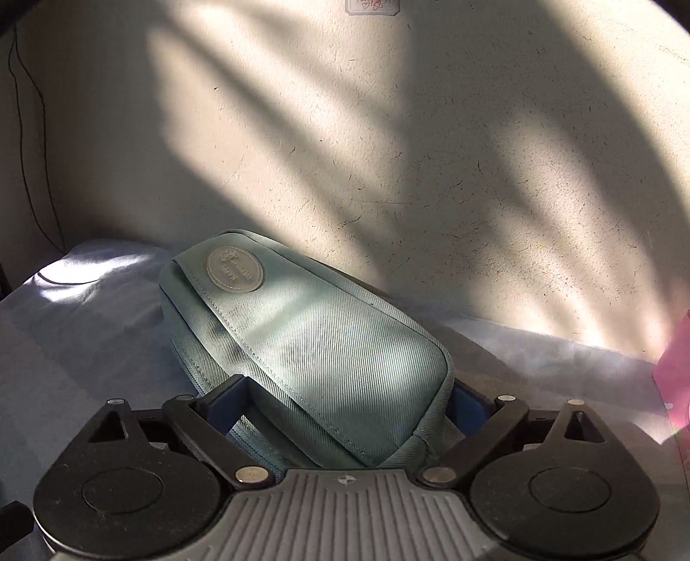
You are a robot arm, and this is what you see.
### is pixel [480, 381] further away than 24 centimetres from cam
No

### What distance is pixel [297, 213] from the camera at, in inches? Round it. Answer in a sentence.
The depth of pixel [297, 213] is 9 inches.

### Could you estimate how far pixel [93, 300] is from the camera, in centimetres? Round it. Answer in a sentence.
Pixel [93, 300] has a depth from the camera of 22 centimetres.

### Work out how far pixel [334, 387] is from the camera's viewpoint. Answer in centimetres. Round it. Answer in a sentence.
In camera coordinates, pixel [334, 387] has a depth of 12 centimetres.

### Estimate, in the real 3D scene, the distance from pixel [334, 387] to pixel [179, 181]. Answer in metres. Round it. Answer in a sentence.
Pixel [334, 387] and pixel [179, 181] are 0.24 metres apart.

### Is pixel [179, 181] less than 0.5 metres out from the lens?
Yes

